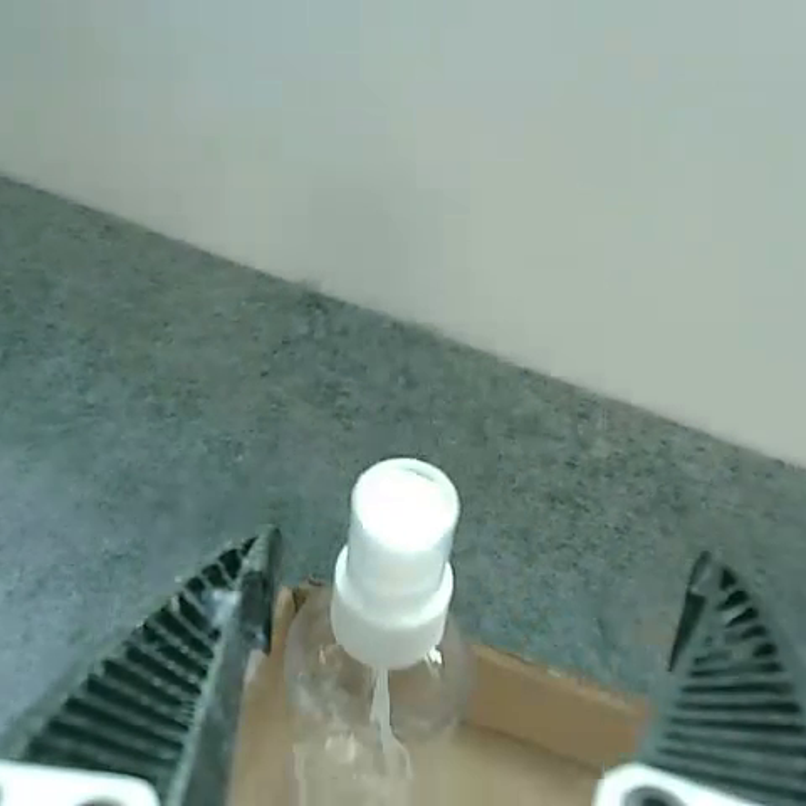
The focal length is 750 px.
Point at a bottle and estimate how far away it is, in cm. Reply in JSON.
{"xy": [378, 664], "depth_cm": 14.6}
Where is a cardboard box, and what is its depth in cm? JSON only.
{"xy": [539, 737], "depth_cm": 22.9}
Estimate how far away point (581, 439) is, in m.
0.328
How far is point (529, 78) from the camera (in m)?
0.277
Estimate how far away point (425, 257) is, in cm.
34.8
